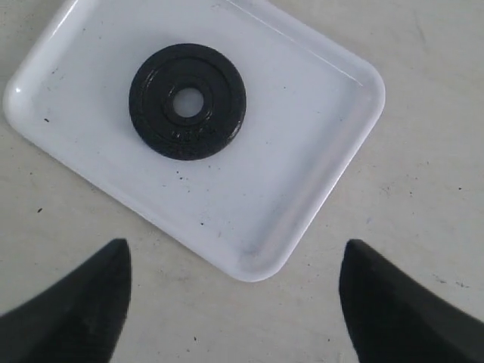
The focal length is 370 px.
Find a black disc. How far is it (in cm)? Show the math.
Location: (180, 67)
Opposite edges: (129, 102), (246, 102)
Size in pixels = 246 − 129 = 117 px
Actual size ≈ 8.9 cm
Depth = focal length × actual size / size in pixels = 370 × 8.9 / 117 = 28.1 cm
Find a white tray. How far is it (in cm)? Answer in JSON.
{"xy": [240, 206], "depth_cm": 29.2}
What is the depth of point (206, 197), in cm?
29.4
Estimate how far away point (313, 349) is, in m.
0.282
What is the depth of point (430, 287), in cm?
28.1
